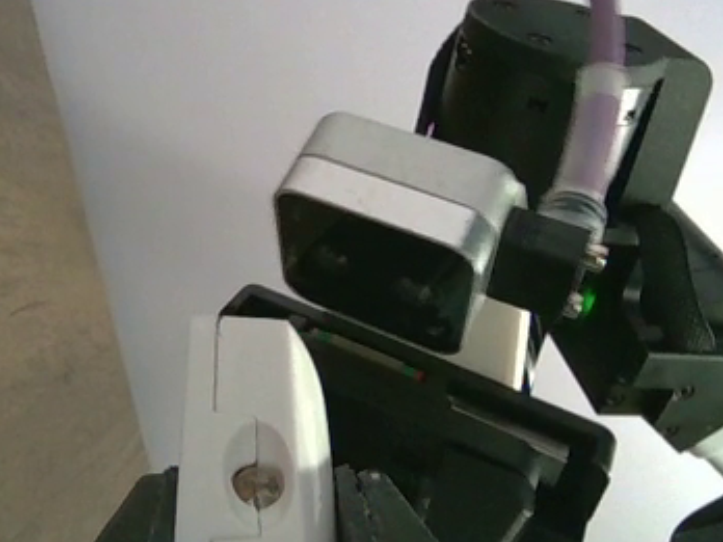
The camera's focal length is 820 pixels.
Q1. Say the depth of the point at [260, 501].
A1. 8.1 centimetres

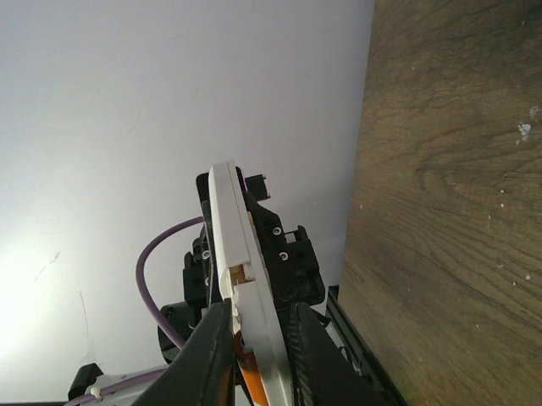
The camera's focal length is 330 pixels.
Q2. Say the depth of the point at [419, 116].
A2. 41.0 centimetres

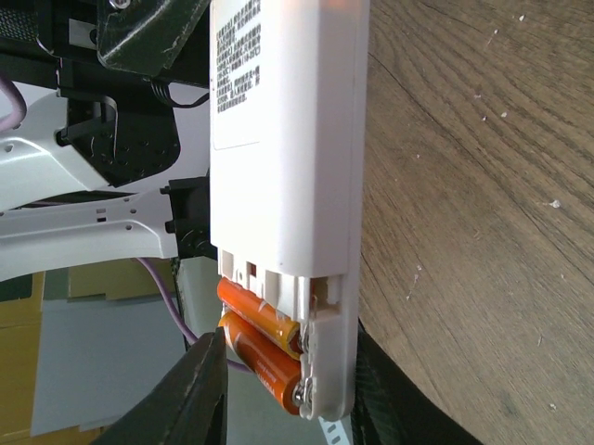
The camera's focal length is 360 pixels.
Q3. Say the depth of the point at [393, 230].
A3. 32.4 centimetres

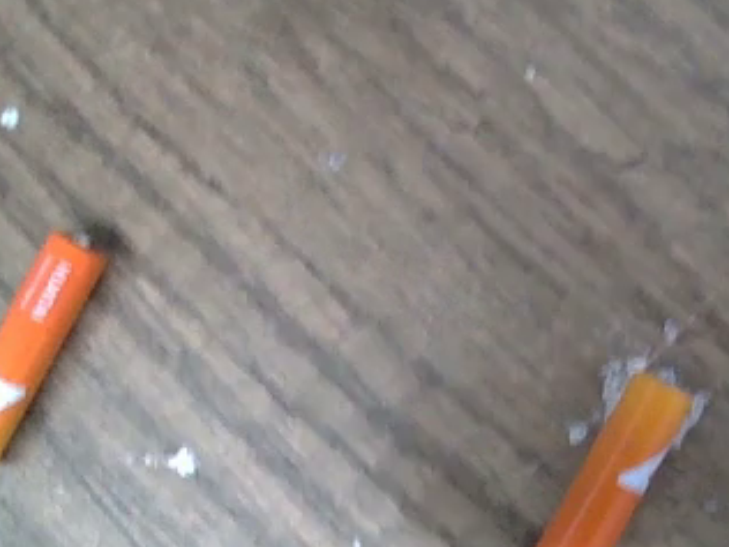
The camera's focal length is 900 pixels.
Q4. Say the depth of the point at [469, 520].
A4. 14.4 centimetres

